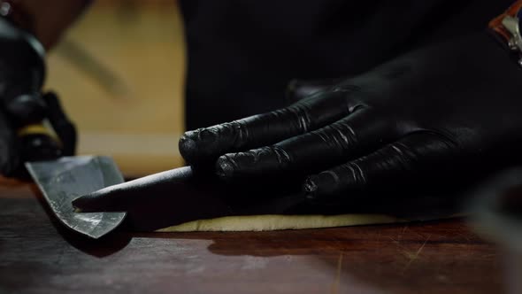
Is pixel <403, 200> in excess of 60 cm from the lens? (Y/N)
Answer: N
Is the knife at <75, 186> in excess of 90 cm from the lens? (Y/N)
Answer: N
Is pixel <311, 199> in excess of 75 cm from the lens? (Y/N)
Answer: N
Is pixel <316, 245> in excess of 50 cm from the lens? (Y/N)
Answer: N
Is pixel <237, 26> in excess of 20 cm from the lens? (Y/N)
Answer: Y
